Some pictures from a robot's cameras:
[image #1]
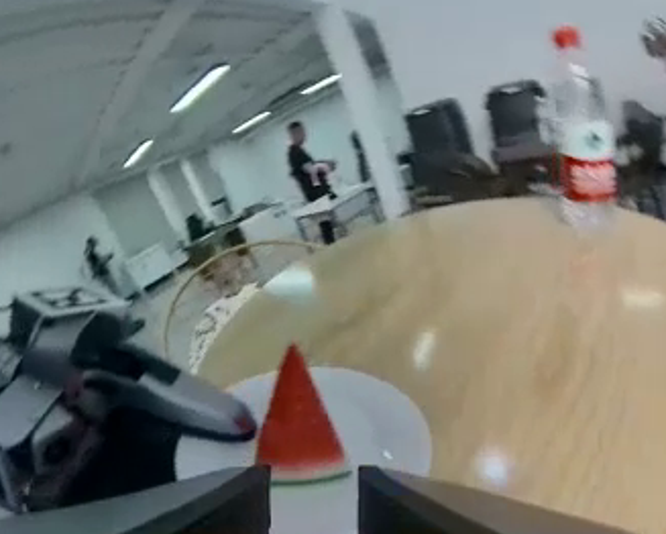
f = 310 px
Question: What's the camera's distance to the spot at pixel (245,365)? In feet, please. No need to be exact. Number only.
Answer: 1

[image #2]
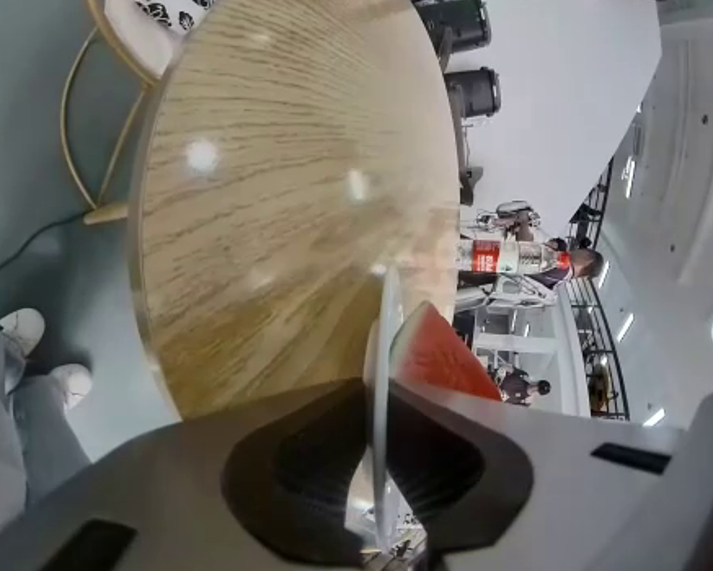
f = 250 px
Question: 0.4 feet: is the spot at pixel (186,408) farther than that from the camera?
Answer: No.

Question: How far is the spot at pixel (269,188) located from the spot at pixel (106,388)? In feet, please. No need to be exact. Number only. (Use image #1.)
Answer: 17

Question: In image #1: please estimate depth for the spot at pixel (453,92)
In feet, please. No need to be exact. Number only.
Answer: 10

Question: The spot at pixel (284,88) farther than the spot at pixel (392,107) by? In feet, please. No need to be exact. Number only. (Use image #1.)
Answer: 2

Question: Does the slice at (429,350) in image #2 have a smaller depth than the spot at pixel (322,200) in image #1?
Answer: Yes.

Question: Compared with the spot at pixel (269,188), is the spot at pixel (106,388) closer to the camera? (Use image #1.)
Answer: Yes.

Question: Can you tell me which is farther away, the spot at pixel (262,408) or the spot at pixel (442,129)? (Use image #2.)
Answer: spot at pixel (442,129)

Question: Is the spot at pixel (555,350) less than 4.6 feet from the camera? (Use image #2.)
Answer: No.

